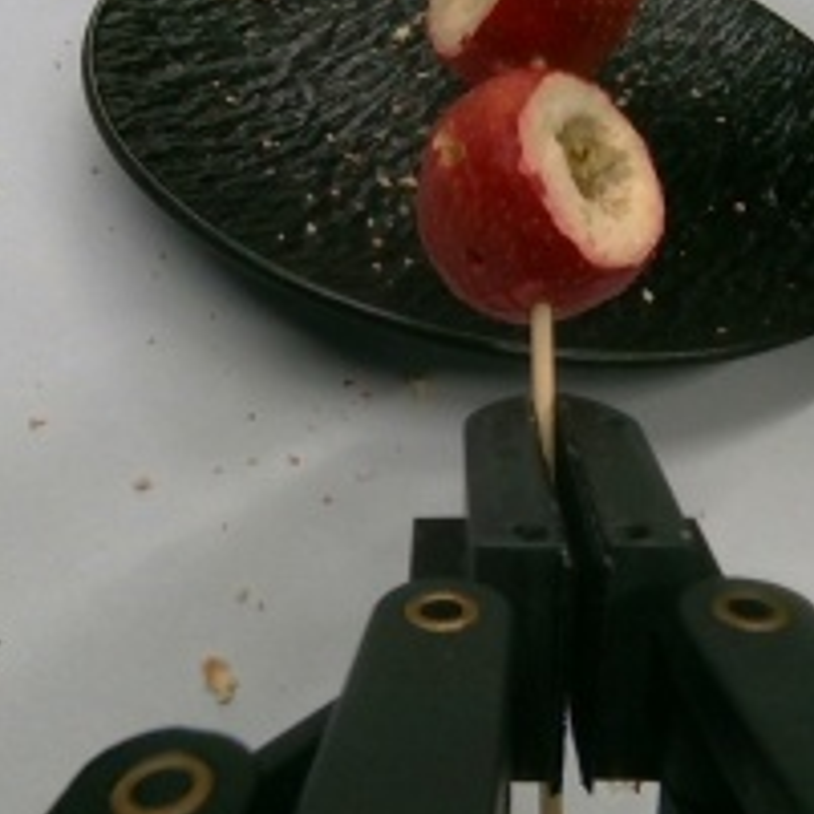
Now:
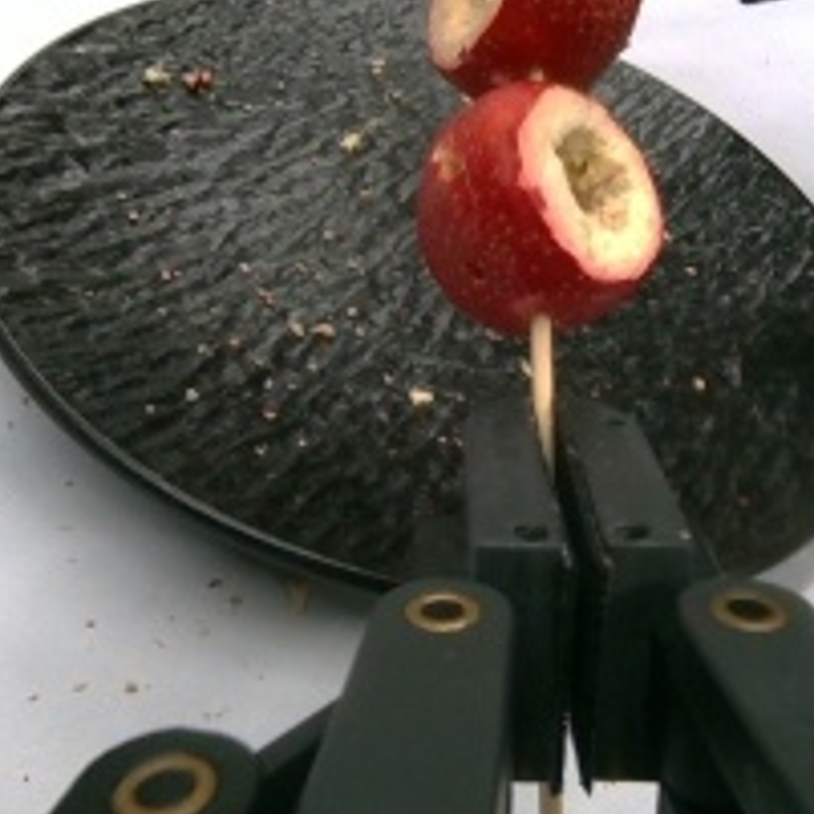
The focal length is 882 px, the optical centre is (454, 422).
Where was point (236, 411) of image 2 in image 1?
[348, 240]
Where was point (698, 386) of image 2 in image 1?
[739, 209]
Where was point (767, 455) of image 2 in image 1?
[808, 254]
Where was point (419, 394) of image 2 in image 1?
hidden
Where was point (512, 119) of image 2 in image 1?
moved
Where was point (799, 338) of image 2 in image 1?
out of view
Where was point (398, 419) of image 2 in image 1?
hidden
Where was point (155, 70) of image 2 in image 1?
out of view
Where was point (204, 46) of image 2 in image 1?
out of view
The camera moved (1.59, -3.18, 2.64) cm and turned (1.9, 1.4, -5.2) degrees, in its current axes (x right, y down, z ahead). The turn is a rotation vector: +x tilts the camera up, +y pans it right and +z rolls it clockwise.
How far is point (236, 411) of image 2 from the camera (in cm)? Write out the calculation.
In image 1: (348, 240)
Lens distortion: small
With the camera's turn undone = (348, 240) rotated by (-1.9, -1.4, 5.2) degrees = (342, 260)
Shift in y = 260 − 411 = -151 px
Pixels from centre = 260 − 422 = -162 px
Depth = (focal length × move down − pixels from centre × move ahead) ÷ shift = (882 × (-3.18) − (-162) × 2.64) ÷ (-151) = (-2804.76 − (-427.68)) ÷ (-151) = -2377.08 ÷ (-151) = 15.7 cm
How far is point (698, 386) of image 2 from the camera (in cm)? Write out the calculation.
In image 1: (739, 209)
Lens distortion: small
With the camera's turn undone = (739, 209) rotated by (-1.9, -1.4, 5.2) degrees = (730, 266)
Shift in y = 266 − 386 = -120 px
Pixels from centre = 266 − 422 = -156 px
Depth = (focal length × move down − pixels from centre × move ahead) ÷ shift = (882 × (-3.18) − (-156) × 2.64) ÷ (-120) = (-2804.76 − (-411.84)) ÷ (-120) = -2392.92 ÷ (-120) = 19.9 cm
